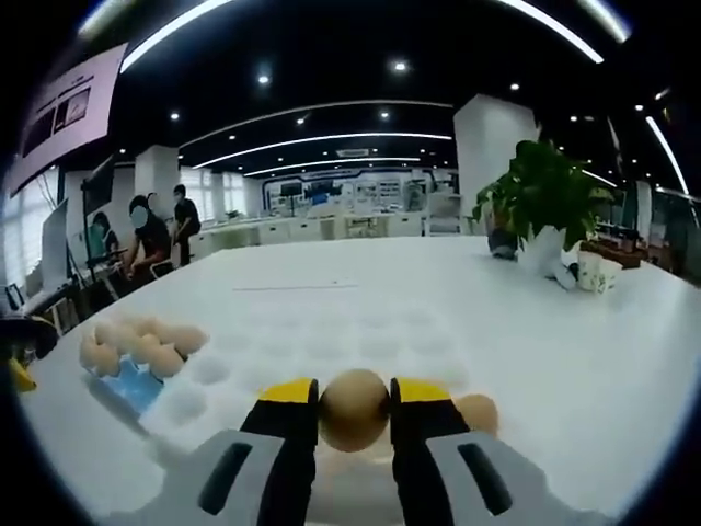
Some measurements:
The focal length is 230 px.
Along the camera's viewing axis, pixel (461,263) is 58.1 cm out.
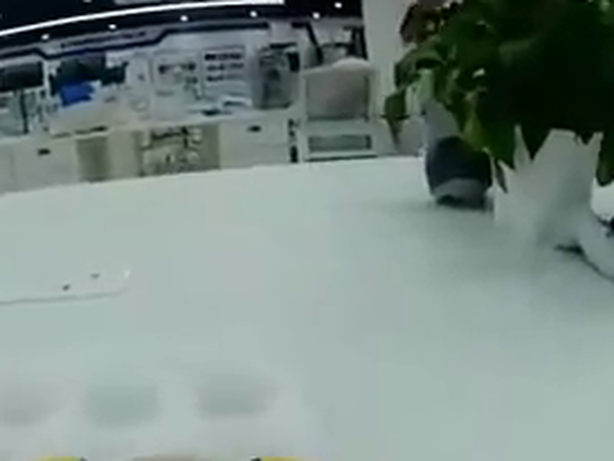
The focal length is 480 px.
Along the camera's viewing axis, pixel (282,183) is 82.3 cm out.
